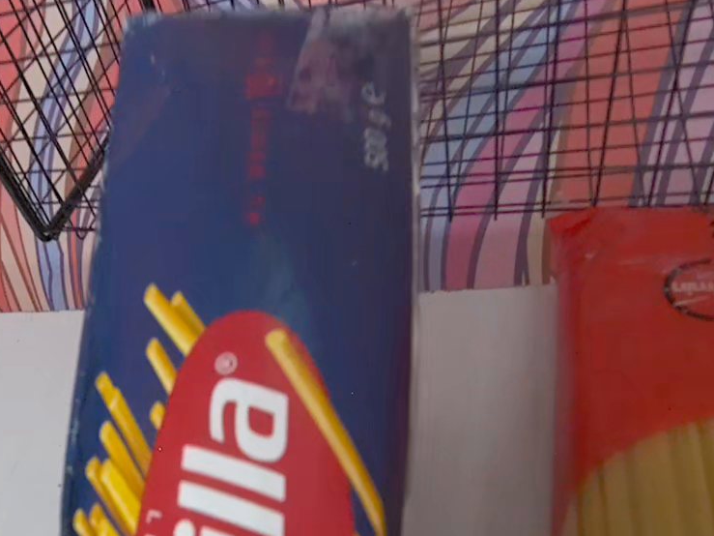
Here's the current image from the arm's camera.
Question: how far is the point at <457, 329> from the point at <605, 472> in real life
(Unit: cm) Answer in a sentence.
Answer: The vector from the point at <605, 472> to the point at <457, 329> has a length of 7.6cm.

Question: If I drew a straight line from the point at <704, 89> to the point at <476, 471>, how long would it be? (Unit: cm) Answer in a sentence.
Answer: The distance from the point at <704, 89> to the point at <476, 471> is 28.7cm.

Question: Could you estimate how far the point at <601, 470> is from the camera? (Unit: cm) Answer in a sentence.
Answer: The camera's distance to the point at <601, 470> comes out to 14.0cm.

Question: Give the 3D distance separating the point at <603, 498> and the point at <505, 164>. (Unit: cm) Answer in a sentence.
Answer: The point at <603, 498> and the point at <505, 164> are 30.9cm apart.

Question: Which one is farther, camera-wise: the point at <476, 471> or the point at <505, 164>? Answer in a sentence.
Answer: Depth comparison of the point at <476, 471> and the point at <505, 164>: the farther is the point at <505, 164>.

Question: I need to know which of the point at <704, 89> and the point at <457, 329> is farther from the camera. Answer in a sentence.
Answer: Between the point at <704, 89> and the point at <457, 329>, the object deeper in the scene is the point at <704, 89>.

